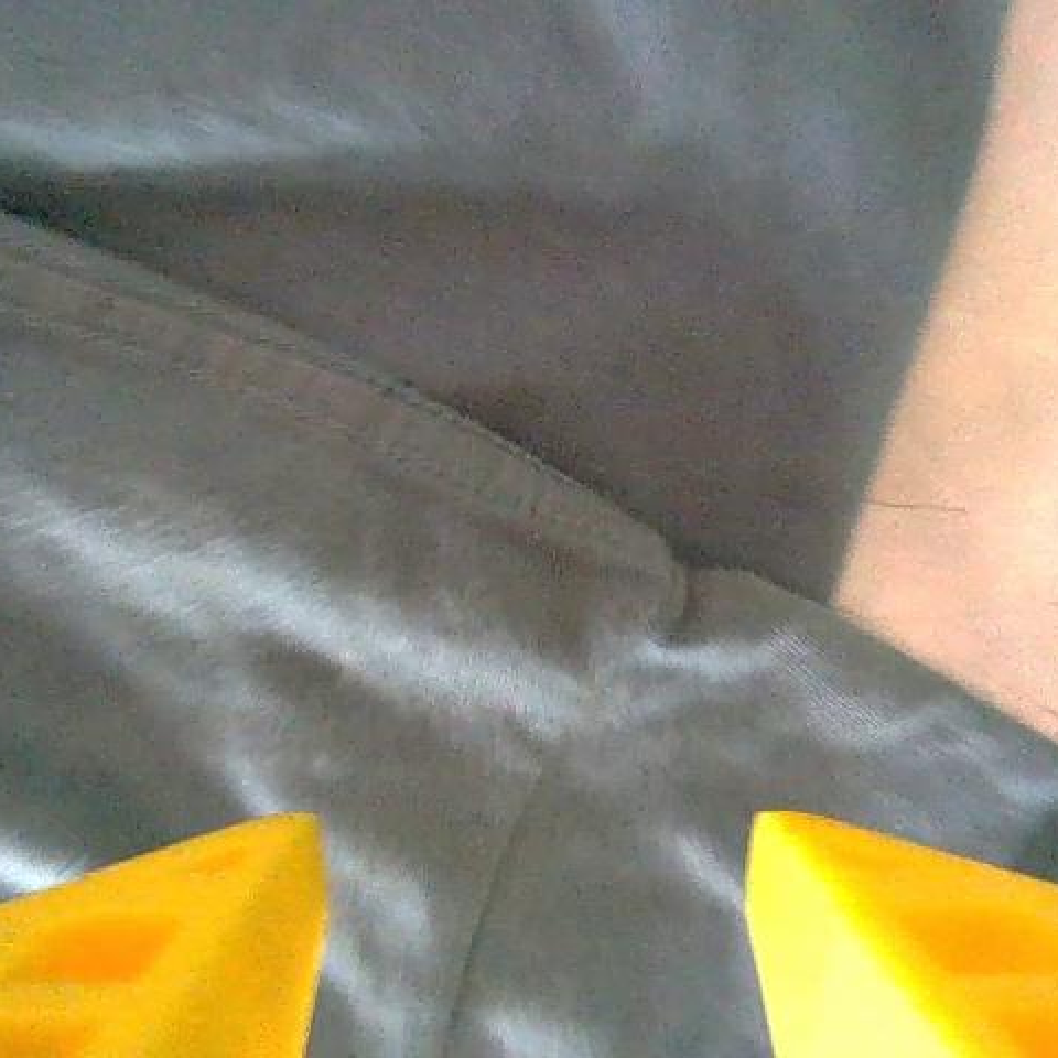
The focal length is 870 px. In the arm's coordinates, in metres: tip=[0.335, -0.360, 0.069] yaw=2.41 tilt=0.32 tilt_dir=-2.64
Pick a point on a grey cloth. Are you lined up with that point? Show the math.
Grey cloth: at (181, 578)
Where the gripper would land: (506, 724)
Error right in the picture ≈ -0.046 m
Error up in the picture ≈ 0.023 m
Picture right, in the arm's axes = (cos(yaw), sin(yaw)) = (cos(2.41), sin(2.41)) = (-0.744, 0.668)
Picture up, in the arm's axes = (-sin(yaw), cos(yaw)) = (-0.668, -0.744)
Move = error right × picture right + error up × picture up = -0.046 × (-0.744, 0.668) + 0.023 × (-0.668, -0.744) = (0.019, -0.048) m
Goal = tip + move = (0.335, -0.360) + (0.019, -0.048) = (0.354, -0.408) m
Length of the move = √(0.019² + (-0.048)²) = 0.052 m
Lined up (within 0.02 m)? 0.052 ≥ 0.02, so no
